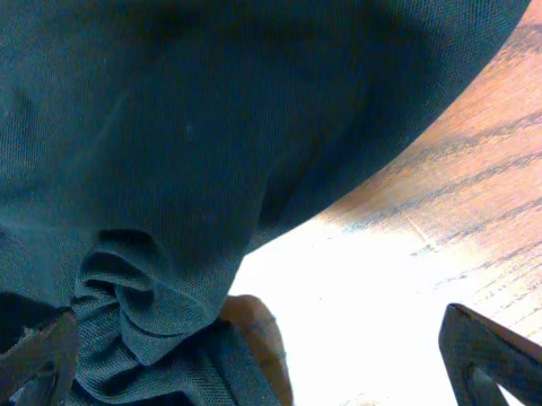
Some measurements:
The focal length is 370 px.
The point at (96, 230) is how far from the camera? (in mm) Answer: 144 millimetres
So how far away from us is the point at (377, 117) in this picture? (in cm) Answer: 13.6 centimetres
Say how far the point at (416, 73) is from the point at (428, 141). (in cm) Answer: 2.5 centimetres
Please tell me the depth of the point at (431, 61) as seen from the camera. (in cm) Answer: 12.9 centimetres
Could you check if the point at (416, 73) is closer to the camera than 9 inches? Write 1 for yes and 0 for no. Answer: 1
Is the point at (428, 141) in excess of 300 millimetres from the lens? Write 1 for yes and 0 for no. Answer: 0
